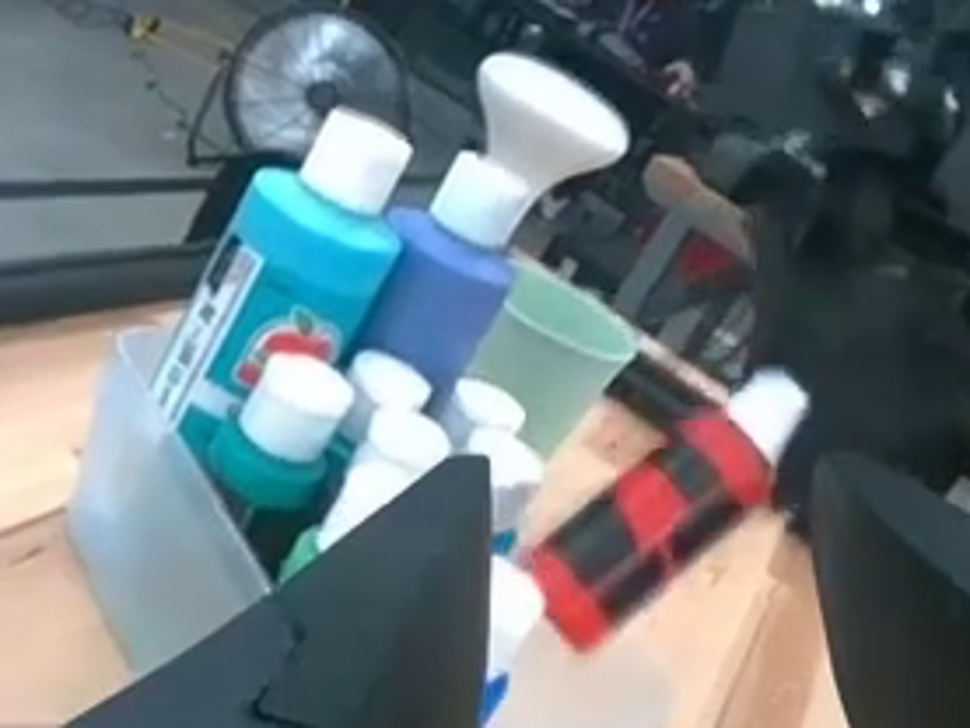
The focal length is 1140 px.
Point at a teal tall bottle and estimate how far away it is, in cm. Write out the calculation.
Pixel: (306, 246)
Edges: (218, 250), (360, 327)
Size in the image = sqrt((360 - 218)^2 + (327 - 250)^2) = 162 px
Actual size ≈ 4.8 cm
Distance = focal length * actual size / size in the image = 1140 * 4.8 / 162 = 33.8 cm
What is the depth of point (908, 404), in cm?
33.5
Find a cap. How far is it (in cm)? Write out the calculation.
Pixel: (355, 166)
Edges: (313, 141), (397, 184)
Size in the image = sqrt((397 - 313)^2 + (184 - 141)^2) = 94 px
Actual size ≈ 2.8 cm
Distance = focal length * actual size / size in the image = 1140 * 2.8 / 94 = 34.0 cm
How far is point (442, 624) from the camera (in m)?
0.077
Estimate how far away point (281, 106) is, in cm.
335.9
